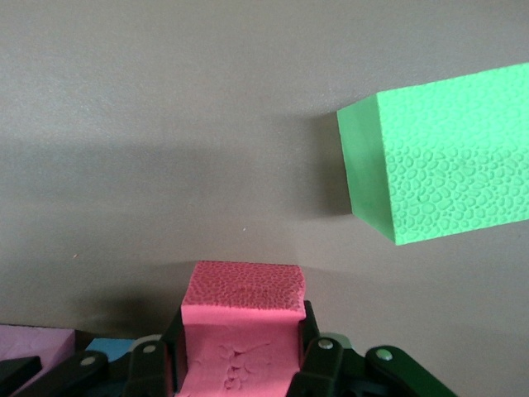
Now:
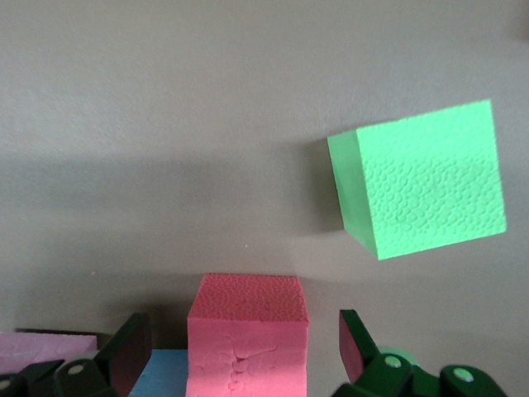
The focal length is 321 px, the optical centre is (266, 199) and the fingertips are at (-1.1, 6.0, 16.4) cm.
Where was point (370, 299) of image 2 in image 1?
[377, 290]
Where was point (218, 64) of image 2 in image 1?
[217, 24]
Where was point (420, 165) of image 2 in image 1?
[448, 138]
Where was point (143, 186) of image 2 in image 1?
[131, 163]
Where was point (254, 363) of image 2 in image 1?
[251, 358]
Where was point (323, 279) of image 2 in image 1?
[327, 267]
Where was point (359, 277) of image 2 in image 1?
[367, 266]
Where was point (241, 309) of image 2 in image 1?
[239, 297]
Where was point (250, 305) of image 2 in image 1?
[248, 293]
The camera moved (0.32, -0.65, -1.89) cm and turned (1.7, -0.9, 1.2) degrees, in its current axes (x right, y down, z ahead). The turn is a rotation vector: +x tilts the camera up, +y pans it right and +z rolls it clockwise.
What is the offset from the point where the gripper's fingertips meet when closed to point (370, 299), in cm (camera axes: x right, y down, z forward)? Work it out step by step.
Same point in image 1: (377, 290)
Lens distortion: small
With the camera's turn undone = (377, 290) rotated by (-1.7, 0.9, -1.2) degrees = (386, 298)
Shift in x = 386 - 370 = 16 px
Pixels from centre = 386 - 266 = 120 px
Depth = (focal length * move right - pixels from centre * move ahead) / shift = (321 * 0.32 - 120 * (-1.89)) / 16 = (102.72 - (-226.8)) / 16 = 329.52 / 16 = 20.6 cm
Right of the camera = (x - centre x) * depth / focal length = (370 - 266) * 20.6 / 321 = 6.7 cm
Down from the camera = (y - centre y) * depth / focal length = (299 - 199) * 20.6 / 321 = 6.4 cm
From the fingertips = (right, down, depth) - fingertips = (6.7, 6.4, 20.6) - (-1.1, 6.0, 16.4) = (7.8, 0.4, 4.2) cm
Is that point where the fingertips would close? no
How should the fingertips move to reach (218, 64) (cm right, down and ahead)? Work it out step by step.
Same point in image 1: (217, 24)
Lens distortion: small
With the camera's turn undone = (217, 24) rotated by (-1.7, 0.9, -1.2) degrees = (219, 38)
Shift in y = 38 - 64 = -26 px
Pixels from centre = 38 - 199 = -161 px
Depth = (focal length * move down - pixels from centre * move ahead) / shift = (321 * (-0.65) - (-161) * (-1.89)) / (-26) = (-208.65 - 304.29) / (-26) = -512.94 / (-26) = 19.7 cm
Right of the camera = (x - centre x) * depth / focal length = (218 - 266) * 19.7 / 321 = -2.9 cm
Down from the camera = (y - centre y) * depth / focal length = (64 - 199) * 19.7 / 321 = -8.3 cm
From the fingertips = (right, down, depth) - fingertips = (-2.9, -8.3, 19.7) - (-1.1, 6.0, 16.4) = (-1.8, -14.3, 3.3) cm
Is that point where the fingertips would close? no
